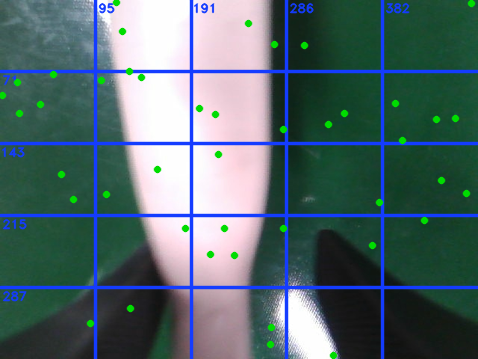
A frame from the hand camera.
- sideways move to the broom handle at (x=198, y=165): Left 1.1cm.
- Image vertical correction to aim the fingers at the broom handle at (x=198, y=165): Up.
